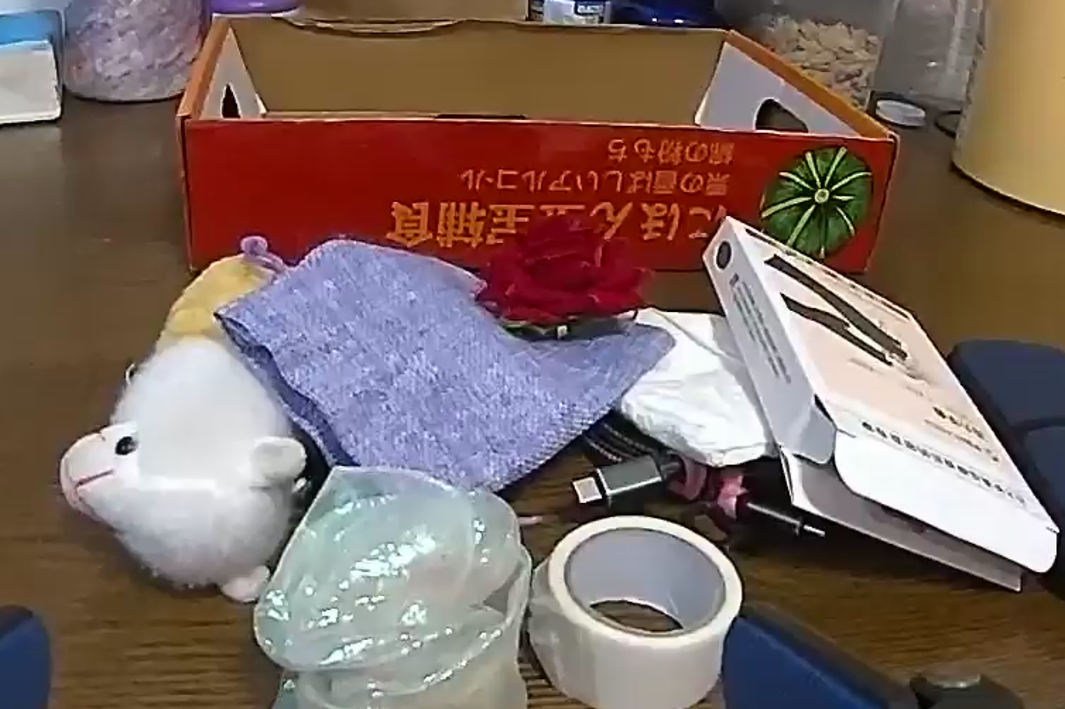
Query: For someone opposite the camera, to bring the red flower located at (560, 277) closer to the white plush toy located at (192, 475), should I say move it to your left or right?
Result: right
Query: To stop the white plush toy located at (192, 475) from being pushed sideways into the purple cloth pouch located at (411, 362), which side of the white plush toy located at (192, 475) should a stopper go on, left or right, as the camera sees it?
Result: right
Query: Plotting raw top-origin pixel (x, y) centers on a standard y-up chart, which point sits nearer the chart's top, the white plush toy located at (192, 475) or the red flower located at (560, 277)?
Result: the white plush toy
